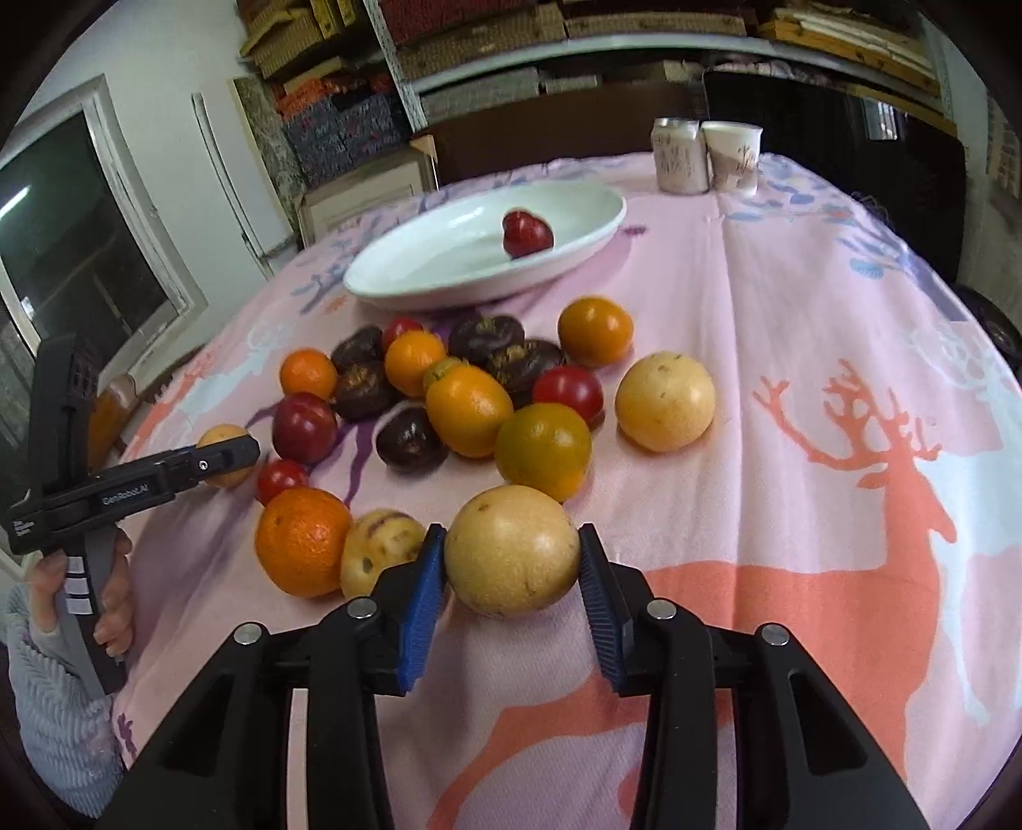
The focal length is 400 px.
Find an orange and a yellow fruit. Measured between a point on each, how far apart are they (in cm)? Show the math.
Orange: pixel (303, 528), depth: about 13.4 cm
Yellow fruit: pixel (544, 447), depth: about 13.7 cm
Offset in the image plane: about 9.7 cm
Depth offset = 13.7 - 13.4 = 0.3 cm
Straight-line distance = sqrt(offset in the image plane^2 + depth offset^2) = sqrt(9.7^2 + 0.3^2) = 9.7 cm
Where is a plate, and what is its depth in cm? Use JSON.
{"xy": [445, 257], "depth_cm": 35.0}
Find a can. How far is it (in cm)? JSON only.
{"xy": [679, 145], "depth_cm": 31.6}
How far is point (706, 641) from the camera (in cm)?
6.3
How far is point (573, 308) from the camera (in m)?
0.190
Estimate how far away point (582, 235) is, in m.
0.304
